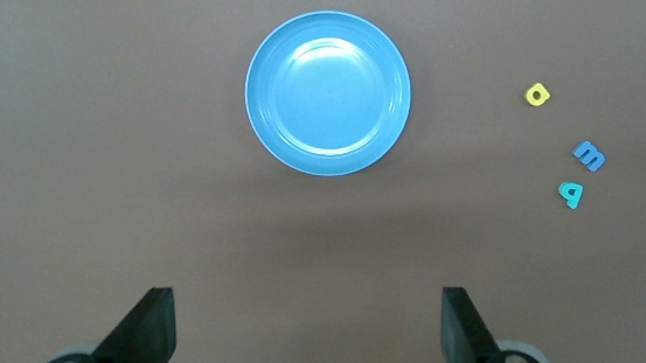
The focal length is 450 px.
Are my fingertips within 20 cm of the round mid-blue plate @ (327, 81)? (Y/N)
N
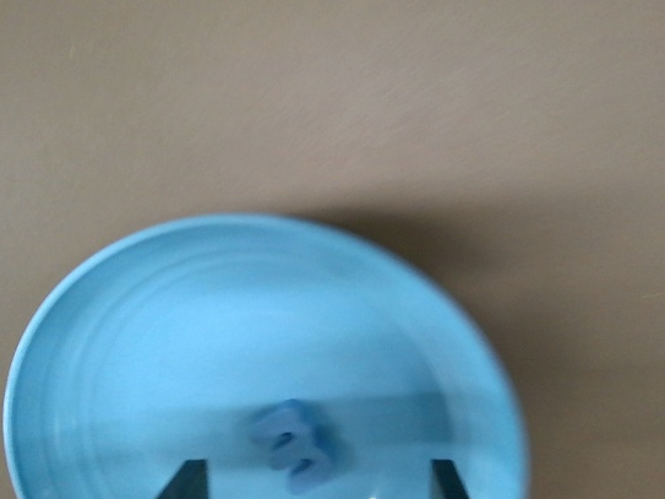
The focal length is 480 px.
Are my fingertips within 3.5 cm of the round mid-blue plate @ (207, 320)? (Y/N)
N
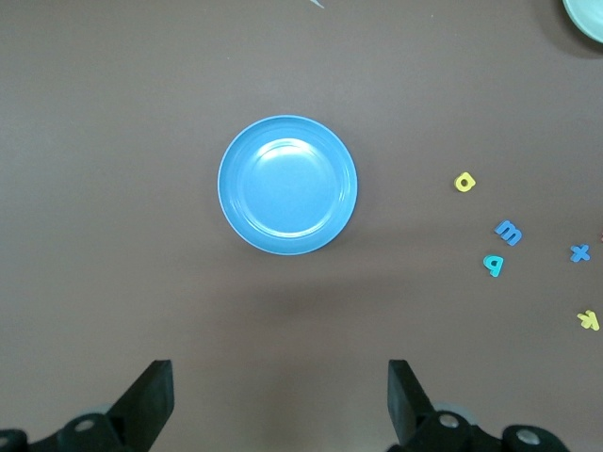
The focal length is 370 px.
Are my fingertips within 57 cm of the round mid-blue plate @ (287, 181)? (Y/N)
Y
